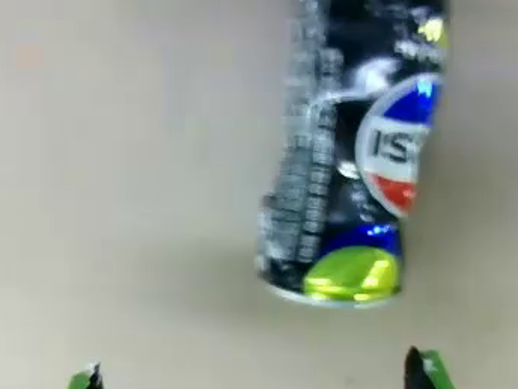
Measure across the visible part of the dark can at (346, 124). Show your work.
True span: about 4.6 cm
Edge pixels: (284, 115), (428, 136)
Span in the image = sqrt((428 - 284)^2 + (136 - 115)^2) = 146 px
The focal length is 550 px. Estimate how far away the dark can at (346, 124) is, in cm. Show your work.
Depth = focal length * true span / span in the image = 550 * 4.6 / 146 = 17.3 cm
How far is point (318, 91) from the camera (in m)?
0.16
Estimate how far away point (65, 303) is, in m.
0.26
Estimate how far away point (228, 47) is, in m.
0.20
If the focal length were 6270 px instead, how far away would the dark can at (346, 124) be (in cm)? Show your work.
Depth = focal length * true span / span in the image = 6270 * 4.6 / 146 = 197.5 cm
